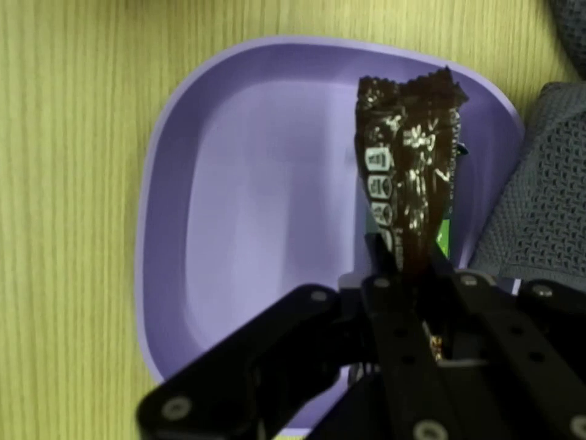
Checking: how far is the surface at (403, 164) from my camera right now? 5.2 in
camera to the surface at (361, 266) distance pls 9.5 in
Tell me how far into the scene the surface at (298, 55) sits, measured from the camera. 8.0 in
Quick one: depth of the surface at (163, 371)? 8.0 in
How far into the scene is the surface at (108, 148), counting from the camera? 8.4 in
